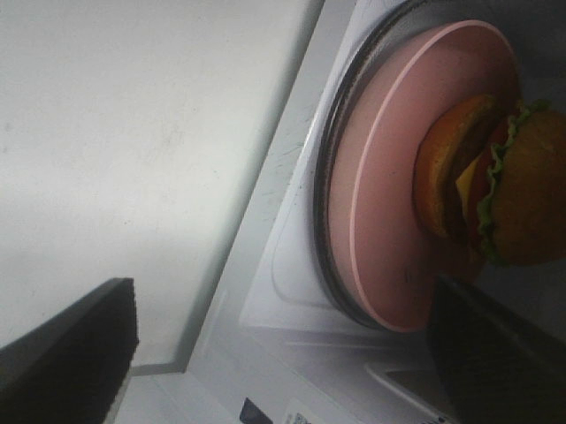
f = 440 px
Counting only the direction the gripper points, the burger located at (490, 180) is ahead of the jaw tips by 15.1 centimeters.
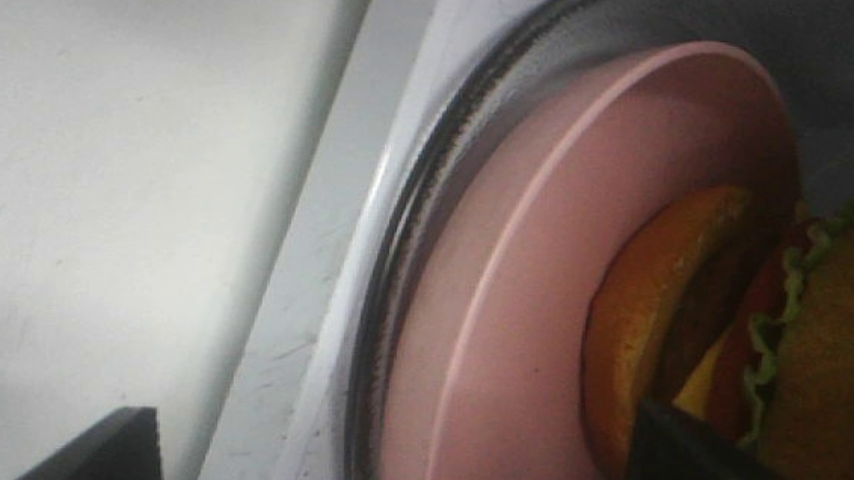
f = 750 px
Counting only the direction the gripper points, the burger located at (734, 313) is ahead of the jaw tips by 9.9 centimeters.
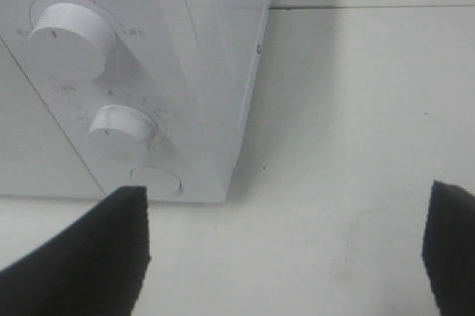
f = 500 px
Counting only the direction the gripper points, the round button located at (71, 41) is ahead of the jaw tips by 13.2 centimeters.
